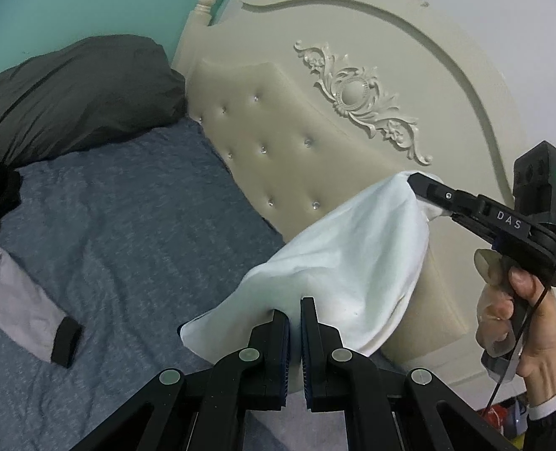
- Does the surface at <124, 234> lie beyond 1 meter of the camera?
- no
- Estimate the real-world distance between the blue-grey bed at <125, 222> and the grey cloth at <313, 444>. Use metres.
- 0.596 meters
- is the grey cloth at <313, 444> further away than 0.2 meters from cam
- yes
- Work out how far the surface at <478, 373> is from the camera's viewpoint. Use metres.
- 0.392 meters
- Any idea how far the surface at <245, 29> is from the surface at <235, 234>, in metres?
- 0.577 meters
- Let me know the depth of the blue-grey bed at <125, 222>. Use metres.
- 0.520 meters
